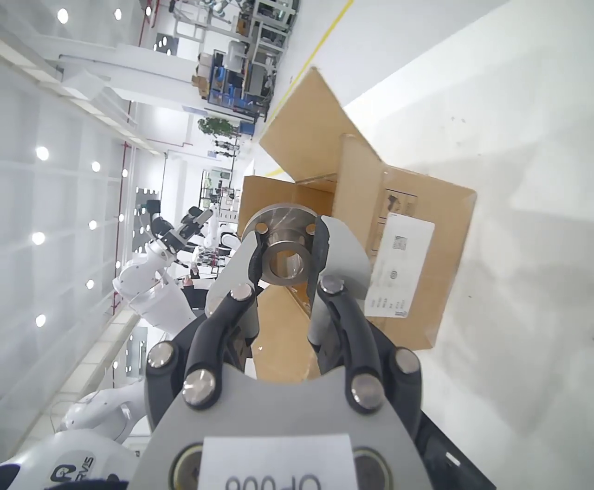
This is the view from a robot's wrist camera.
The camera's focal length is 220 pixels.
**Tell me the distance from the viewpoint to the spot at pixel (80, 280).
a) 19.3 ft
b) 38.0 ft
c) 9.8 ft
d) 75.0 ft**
a) 19.3 ft

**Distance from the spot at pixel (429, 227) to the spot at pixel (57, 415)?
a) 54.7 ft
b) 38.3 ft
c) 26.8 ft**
c) 26.8 ft

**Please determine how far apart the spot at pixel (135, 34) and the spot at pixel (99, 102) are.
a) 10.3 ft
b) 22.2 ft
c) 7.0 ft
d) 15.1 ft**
c) 7.0 ft

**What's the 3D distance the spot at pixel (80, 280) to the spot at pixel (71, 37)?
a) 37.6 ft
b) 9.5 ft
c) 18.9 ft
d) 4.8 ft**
c) 18.9 ft

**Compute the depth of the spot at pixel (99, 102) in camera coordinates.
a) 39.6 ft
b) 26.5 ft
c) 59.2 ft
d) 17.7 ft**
d) 17.7 ft

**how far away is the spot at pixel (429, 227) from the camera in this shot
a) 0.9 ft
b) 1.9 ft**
a) 0.9 ft

